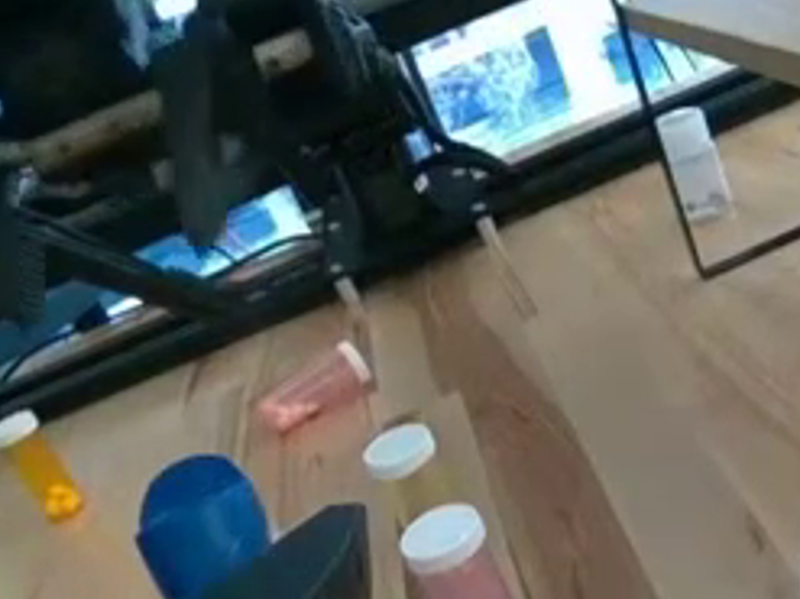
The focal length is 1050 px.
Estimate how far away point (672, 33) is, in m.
0.432
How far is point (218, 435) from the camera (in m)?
0.614
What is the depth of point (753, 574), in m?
0.351
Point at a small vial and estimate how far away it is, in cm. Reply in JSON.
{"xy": [14, 438], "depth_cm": 57.6}
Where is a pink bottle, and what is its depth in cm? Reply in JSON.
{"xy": [445, 552], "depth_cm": 31.9}
